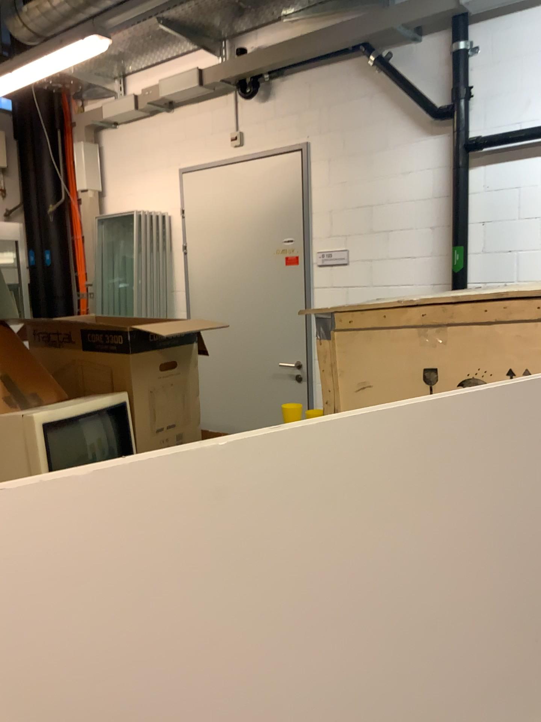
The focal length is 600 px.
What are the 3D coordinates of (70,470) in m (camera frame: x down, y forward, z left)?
(0.13, 0.64, 0.21)

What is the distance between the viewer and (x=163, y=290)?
436cm

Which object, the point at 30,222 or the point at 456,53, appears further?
the point at 30,222

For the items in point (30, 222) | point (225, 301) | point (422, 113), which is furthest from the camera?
point (30, 222)

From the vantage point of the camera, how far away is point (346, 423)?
2.71ft

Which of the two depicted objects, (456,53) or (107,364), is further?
(456,53)

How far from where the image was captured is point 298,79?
11.6 feet

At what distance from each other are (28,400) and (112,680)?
1.40m

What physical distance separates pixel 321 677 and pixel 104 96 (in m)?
4.54

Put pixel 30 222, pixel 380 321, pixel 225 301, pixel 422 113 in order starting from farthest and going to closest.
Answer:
1. pixel 30 222
2. pixel 225 301
3. pixel 422 113
4. pixel 380 321

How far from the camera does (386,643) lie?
868 millimetres

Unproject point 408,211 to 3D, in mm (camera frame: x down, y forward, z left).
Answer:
(-756, 3227, -745)

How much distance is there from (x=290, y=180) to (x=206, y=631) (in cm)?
327

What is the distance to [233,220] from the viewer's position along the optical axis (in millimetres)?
4004

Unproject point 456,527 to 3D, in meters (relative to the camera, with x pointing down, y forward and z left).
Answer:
(0.27, 0.94, -0.29)

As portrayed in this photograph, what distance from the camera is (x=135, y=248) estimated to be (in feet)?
14.5

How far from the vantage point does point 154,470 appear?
2.24 feet

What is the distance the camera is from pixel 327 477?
81 centimetres

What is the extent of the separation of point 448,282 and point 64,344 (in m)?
1.96

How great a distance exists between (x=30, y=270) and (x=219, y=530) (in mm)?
4141

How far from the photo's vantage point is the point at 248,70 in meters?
3.49

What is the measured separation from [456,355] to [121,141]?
389cm
